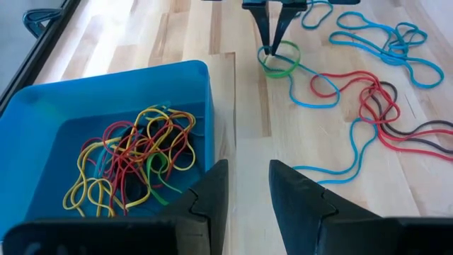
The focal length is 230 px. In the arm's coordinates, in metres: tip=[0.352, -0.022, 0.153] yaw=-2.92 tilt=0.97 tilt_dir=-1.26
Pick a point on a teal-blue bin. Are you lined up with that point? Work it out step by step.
Teal-blue bin: pixel (59, 113)
Spot straight below the gripper: (258, 232)
Error right in the picture ≈ -0.273 m
Error up in the picture ≈ 0.161 m
Picture right, in the arm's axes = (cos(yaw), sin(yaw)) = (cos(-2.92), sin(-2.92)) = (-0.976, -0.220)
Picture up, in the arm's axes = (-sin(yaw), cos(yaw)) = (0.220, -0.976)
Move = error right × picture right + error up × picture up = -0.273 × (-0.976, -0.220) + 0.161 × (0.220, -0.976) = (0.302, -0.097) m
Target = tip + move = (0.352, -0.022) + (0.302, -0.097) = (0.654, -0.119) m
Length of the move = √(0.302² + (-0.097)²) = 0.317 m
Lined up (within 0.02 m)? 0.317 ≥ 0.02, so no
